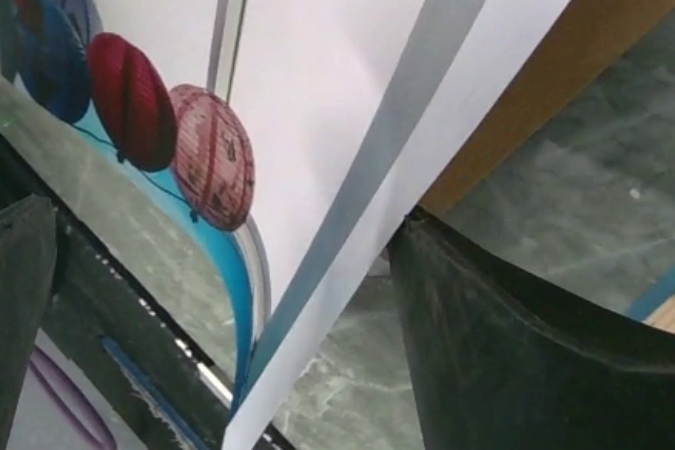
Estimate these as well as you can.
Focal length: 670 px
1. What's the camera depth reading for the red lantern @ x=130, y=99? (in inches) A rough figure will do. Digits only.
11
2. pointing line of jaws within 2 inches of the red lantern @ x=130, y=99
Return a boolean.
False
